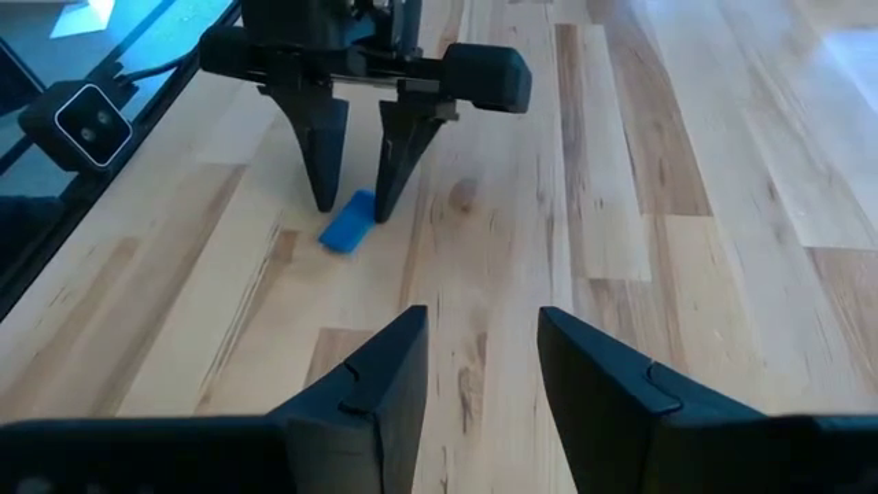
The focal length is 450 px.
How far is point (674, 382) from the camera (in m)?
0.069
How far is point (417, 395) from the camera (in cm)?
8.5
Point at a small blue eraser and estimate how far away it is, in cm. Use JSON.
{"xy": [343, 235], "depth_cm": 26.2}
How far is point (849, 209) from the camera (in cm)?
26.3
